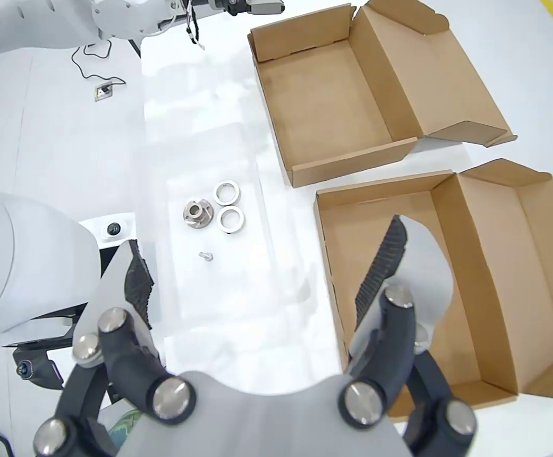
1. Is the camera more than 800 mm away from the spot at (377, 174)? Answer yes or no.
no
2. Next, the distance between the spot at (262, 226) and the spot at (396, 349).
around 393 mm
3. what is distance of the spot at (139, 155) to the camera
around 507 mm
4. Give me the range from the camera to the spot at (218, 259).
around 447 mm
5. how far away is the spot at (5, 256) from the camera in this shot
around 290 mm
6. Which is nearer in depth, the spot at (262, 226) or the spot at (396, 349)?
the spot at (396, 349)
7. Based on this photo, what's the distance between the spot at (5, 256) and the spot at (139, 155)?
around 289 mm
